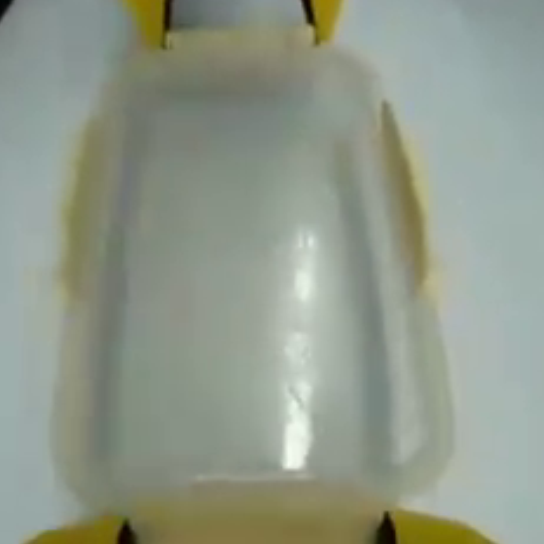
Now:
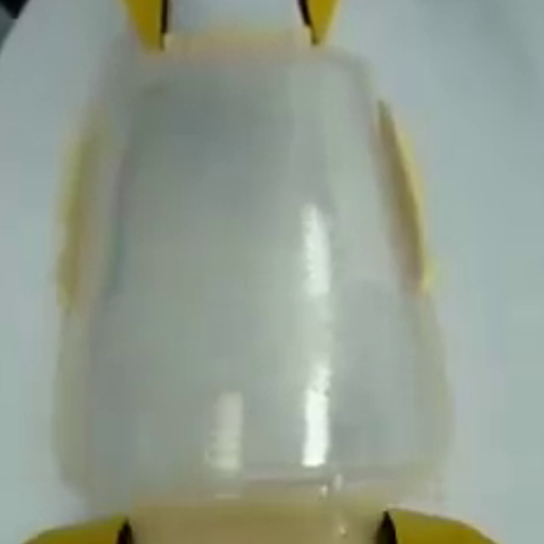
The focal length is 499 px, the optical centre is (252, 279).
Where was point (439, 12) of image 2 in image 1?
[508, 74]
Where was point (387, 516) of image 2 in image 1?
on the gripper
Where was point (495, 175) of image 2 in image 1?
out of view
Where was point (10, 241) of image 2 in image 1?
out of view
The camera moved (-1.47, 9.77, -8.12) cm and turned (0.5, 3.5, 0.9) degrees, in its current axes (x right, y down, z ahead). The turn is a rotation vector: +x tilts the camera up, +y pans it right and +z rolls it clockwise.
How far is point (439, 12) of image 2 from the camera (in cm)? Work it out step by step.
Match in image 1: (508, 74)
Lens distortion: too large to triangulate
Depth: about 36.7 cm
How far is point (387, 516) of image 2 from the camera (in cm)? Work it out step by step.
Match in image 1: it moves with the camera, so can't triangulate
Depth: about 10.1 cm
